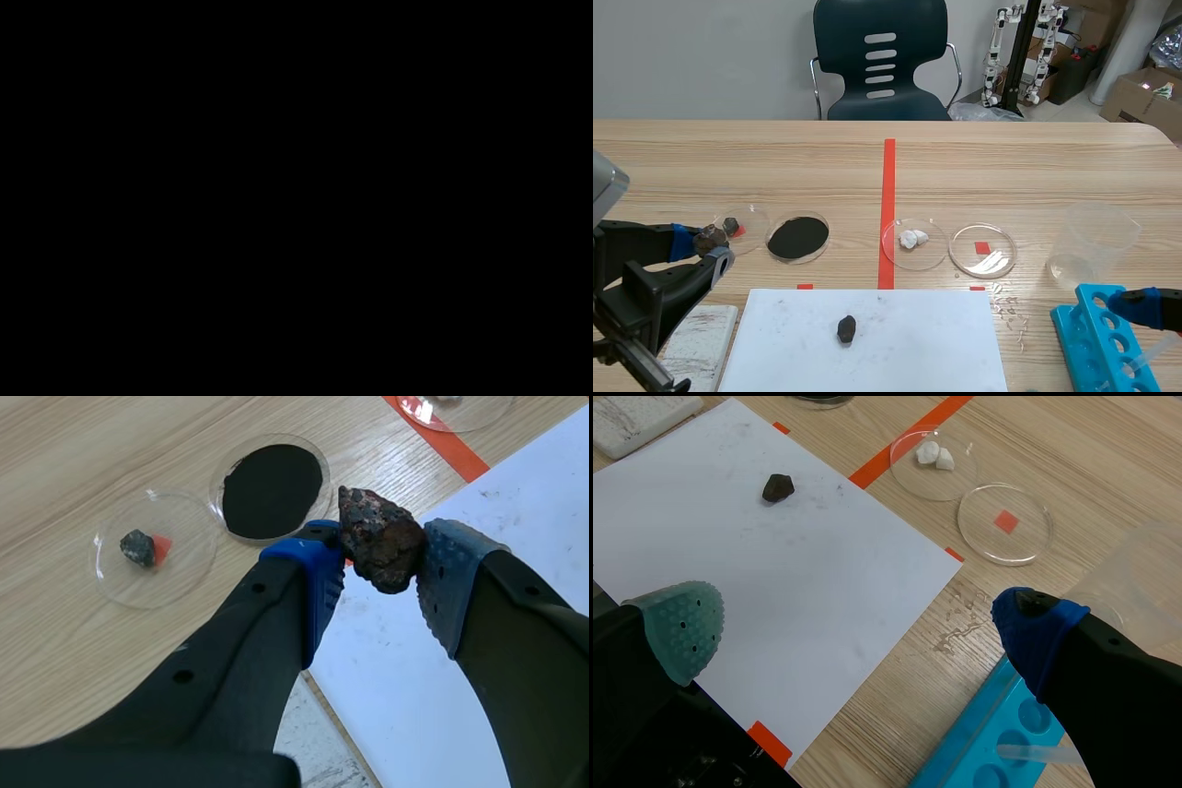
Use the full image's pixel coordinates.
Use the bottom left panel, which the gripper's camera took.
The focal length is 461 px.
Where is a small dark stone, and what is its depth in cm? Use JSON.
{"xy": [135, 547], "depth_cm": 30.4}
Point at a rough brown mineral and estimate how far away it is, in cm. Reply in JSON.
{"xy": [379, 539], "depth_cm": 13.9}
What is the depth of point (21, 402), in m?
0.409
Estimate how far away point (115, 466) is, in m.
0.362
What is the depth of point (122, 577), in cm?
31.7
